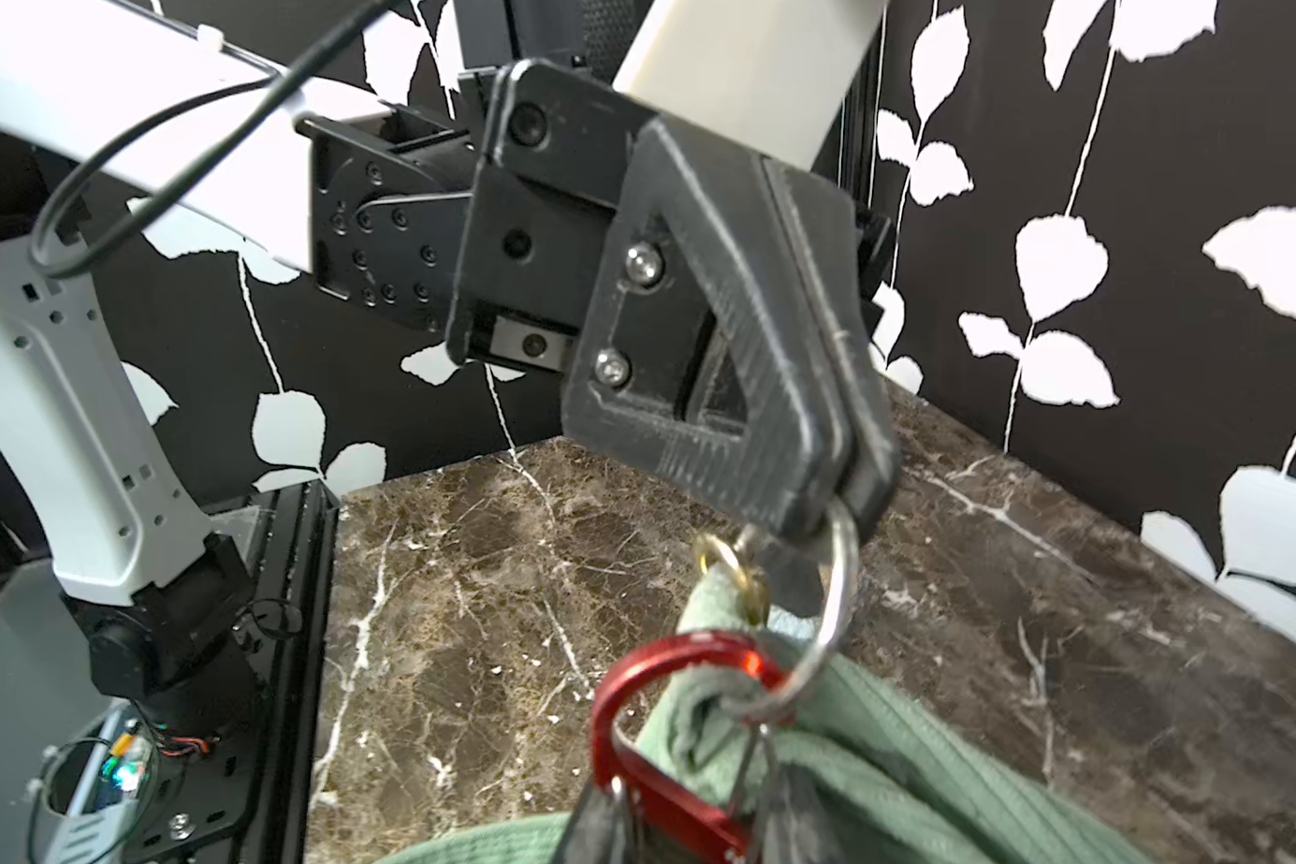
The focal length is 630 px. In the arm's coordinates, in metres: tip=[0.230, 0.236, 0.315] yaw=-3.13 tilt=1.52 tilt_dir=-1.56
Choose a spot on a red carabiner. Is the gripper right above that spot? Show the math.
Red carabiner: pixel (653, 661)
Spot straight below the gripper: (692, 790)
Error right in the picture ≈ -0.006 m
Error up in the picture ≈ 0.010 m
Picture right, in the arm's axes = (cos(yaw), sin(yaw)) = (cos(-3.13), sin(-3.13)) = (-1.000, -0.012)
Picture up, in the arm's axes = (-sin(yaw), cos(yaw)) = (0.012, -1.000)
Move = error right × picture right + error up × picture up = -0.006 × (-1.000, -0.012) + 0.010 × (0.012, -1.000) = (0.006, -0.010) m
New position = tip + move = (0.230, 0.236) + (0.006, -0.010) = (0.236, 0.226) m
Distance to move = √(0.006² + (-0.010)²) = 0.012 m
Lined up (within 0.02 m)? 0.012 < 0.02, so yes
